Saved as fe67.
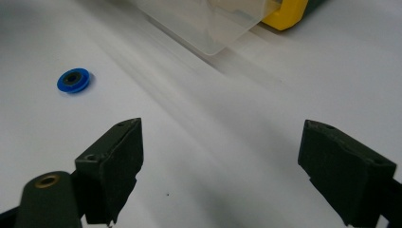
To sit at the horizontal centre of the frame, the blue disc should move right.
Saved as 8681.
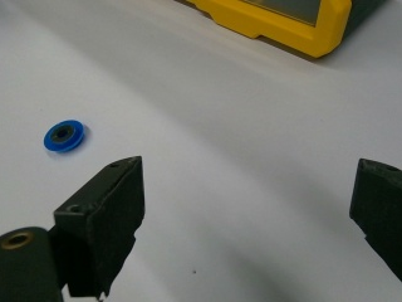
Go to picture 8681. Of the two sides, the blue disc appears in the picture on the left.
